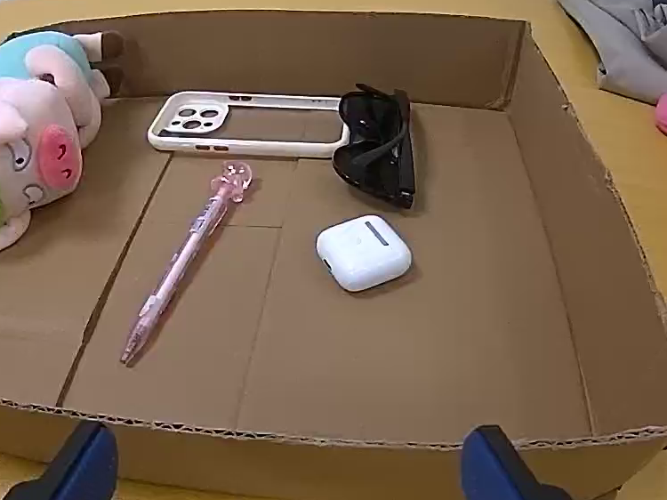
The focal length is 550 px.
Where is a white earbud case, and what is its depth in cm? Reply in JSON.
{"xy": [364, 251], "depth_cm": 28.6}
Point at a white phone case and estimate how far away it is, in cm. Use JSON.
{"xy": [242, 126], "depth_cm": 41.3}
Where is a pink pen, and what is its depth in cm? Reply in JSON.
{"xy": [188, 260], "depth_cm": 30.9}
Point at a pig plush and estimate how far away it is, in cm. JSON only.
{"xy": [11, 153], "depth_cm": 29.4}
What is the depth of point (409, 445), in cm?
15.1
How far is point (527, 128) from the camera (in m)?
0.366
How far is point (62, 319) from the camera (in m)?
0.288
